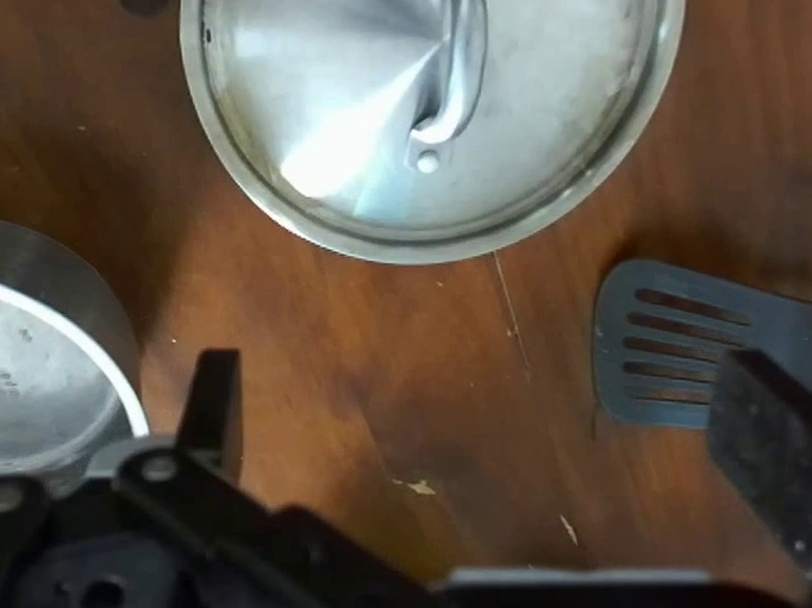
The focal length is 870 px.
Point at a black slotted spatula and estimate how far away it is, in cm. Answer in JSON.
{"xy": [654, 334], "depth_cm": 41.0}
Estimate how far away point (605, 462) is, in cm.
45.2
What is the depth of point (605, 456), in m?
0.451
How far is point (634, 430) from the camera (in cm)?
44.4
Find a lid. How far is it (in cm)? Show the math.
Pixel: (320, 26)
Edge pixels: (182, 57), (675, 57)
Span in pixels = 675 − 182 = 493 px
True span ≈ 19.6 cm
Depth = focal length × true span ÷ span in pixels = 870 × 19.6 ÷ 493 = 34.6 cm
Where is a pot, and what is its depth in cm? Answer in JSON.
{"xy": [60, 264], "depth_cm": 34.2}
